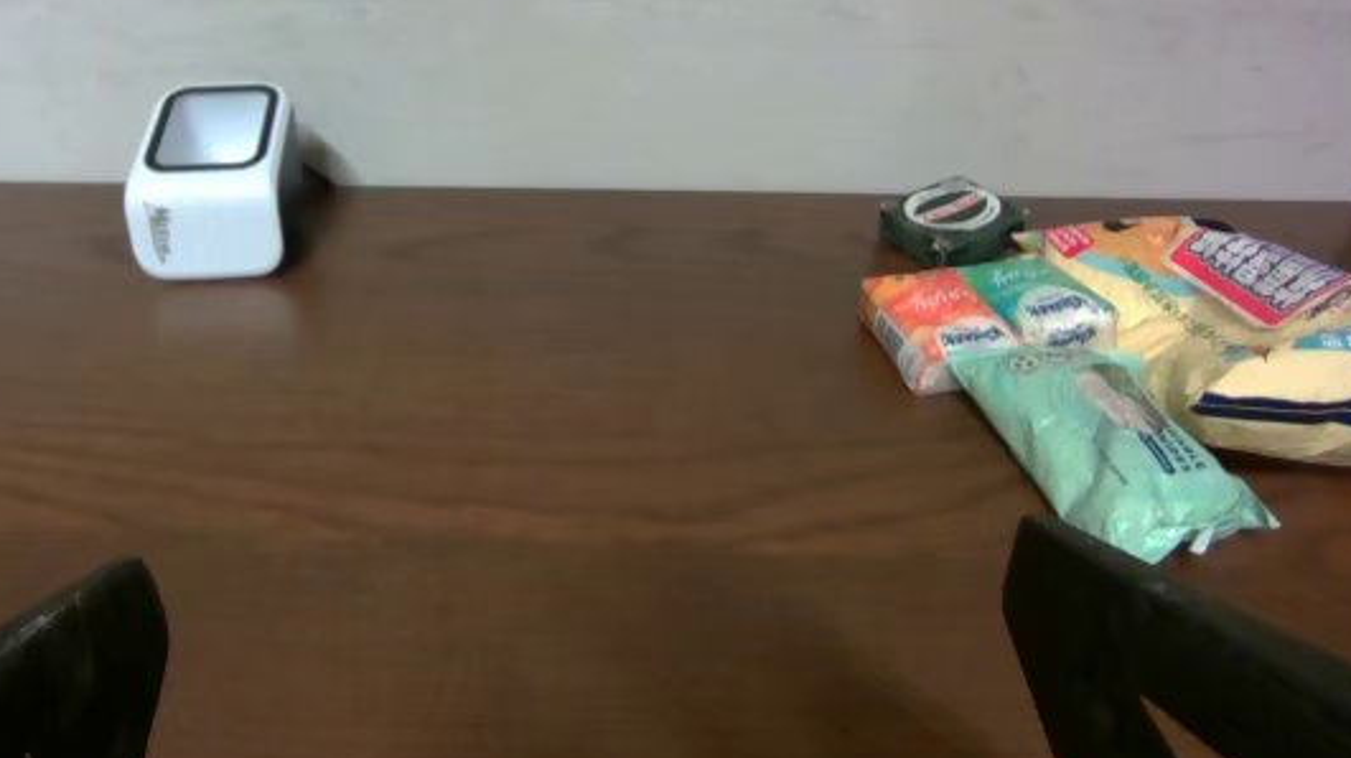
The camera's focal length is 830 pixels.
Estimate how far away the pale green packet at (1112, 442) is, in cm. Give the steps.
Real size ≈ 5.9 cm
Edge pixels: (1048, 502), (1155, 403)
Apparent size = √((1155 − 1048)² + (502 − 403)²) = 146 px
Depth = focal length × real size ÷ apparent size = 830 × 5.9 ÷ 146 = 33.5 cm
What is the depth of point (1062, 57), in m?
0.54
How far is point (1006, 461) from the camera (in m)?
0.36
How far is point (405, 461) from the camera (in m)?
0.36
